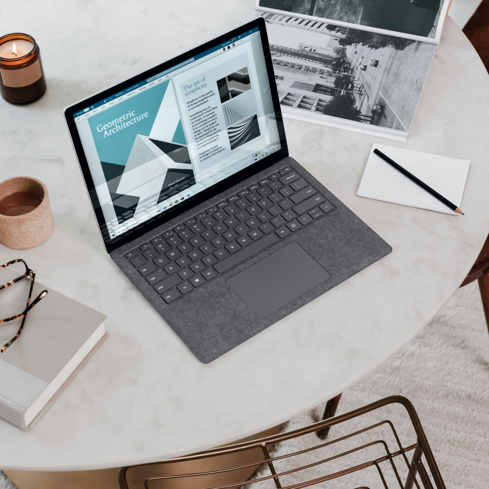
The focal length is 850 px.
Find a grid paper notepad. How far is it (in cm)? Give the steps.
Pixel: (419, 168)
Edges: (363, 174), (464, 182)
Apparent size = √((464 − 363)² + (182 − 174)²) = 101 px
True size ≈ 15.4 cm
Distance from the camera = focal length × true size / apparent size = 850 × 15.4 / 101 = 129.6 cm
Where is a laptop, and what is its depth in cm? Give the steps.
Pixel: (214, 194)
Edges: (145, 72), (299, 326)
Apparent size = √((299 − 145)² + (326 − 72)²) = 297 px
True size ≈ 41.5 cm
Distance from the camera = focal length × true size / apparent size = 850 × 41.5 / 297 = 118.8 cm
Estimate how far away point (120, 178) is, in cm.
115.3
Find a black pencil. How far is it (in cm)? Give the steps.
Pixel: (418, 182)
Edges: (373, 149), (464, 214)
Apparent size = √((464 − 373)² + (214 − 149)²) = 112 px
True size ≈ 16.8 cm
Distance from the camera = focal length × true size / apparent size = 850 × 16.8 / 112 = 127.5 cm
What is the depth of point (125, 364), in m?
1.109
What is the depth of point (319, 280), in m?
1.178
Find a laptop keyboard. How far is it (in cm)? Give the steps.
Pixel: (228, 233)
Edges: (144, 276), (314, 188)
Apparent size = √((314 − 144)² + (276 − 188)²) = 191 px
True size ≈ 27.3 cm
Distance from the camera = focal length × true size / apparent size = 850 × 27.3 / 191 = 121.5 cm
